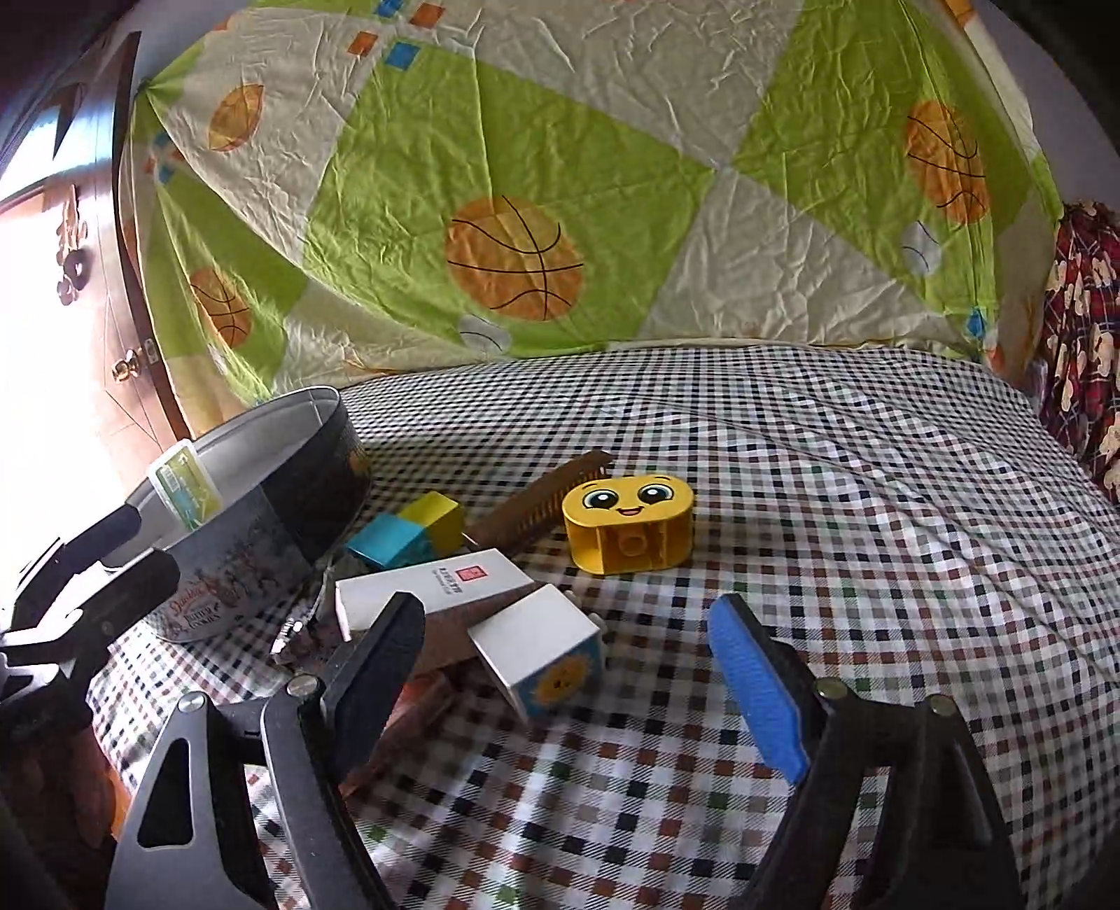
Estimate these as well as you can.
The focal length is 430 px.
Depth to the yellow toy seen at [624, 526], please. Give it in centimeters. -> 18.7 cm
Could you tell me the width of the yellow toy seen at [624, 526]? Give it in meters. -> 0.059 m
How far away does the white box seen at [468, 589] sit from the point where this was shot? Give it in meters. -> 0.160 m
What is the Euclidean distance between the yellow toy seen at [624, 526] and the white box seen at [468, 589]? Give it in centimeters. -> 7.2 cm
